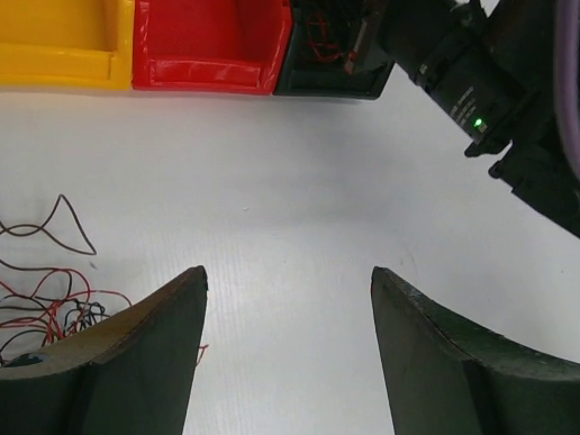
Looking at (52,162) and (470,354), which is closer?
(470,354)

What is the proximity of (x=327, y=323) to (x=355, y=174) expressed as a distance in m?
0.154

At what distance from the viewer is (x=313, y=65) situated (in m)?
0.395

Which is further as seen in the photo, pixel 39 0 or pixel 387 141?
pixel 387 141

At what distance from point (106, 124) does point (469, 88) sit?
27.2 centimetres

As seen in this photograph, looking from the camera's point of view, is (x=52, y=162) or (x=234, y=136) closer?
(x=52, y=162)

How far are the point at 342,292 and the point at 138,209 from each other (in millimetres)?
205

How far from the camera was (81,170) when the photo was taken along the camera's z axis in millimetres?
337

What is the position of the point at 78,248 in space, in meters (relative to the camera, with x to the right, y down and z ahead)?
(-0.161, 0.024, 0.327)

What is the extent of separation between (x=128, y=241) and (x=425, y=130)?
1.152 ft

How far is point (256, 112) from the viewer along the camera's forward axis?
0.413m

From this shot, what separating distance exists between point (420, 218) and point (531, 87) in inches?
9.84

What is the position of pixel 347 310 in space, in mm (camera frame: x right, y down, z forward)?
(57, 93, 426)

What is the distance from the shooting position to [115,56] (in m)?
0.311

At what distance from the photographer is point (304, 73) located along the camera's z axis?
1.275ft

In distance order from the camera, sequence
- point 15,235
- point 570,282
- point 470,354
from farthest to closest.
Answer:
point 570,282
point 15,235
point 470,354

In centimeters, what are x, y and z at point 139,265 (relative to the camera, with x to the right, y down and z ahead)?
(-12.0, 3.9, 34.6)

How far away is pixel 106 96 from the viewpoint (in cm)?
35.4

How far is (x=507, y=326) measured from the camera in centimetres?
52.4

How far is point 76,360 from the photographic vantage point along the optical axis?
0.071m

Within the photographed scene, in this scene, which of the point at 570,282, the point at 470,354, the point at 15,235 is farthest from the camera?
the point at 570,282

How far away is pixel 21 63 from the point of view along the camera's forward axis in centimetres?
29.1

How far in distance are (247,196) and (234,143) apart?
0.163 feet
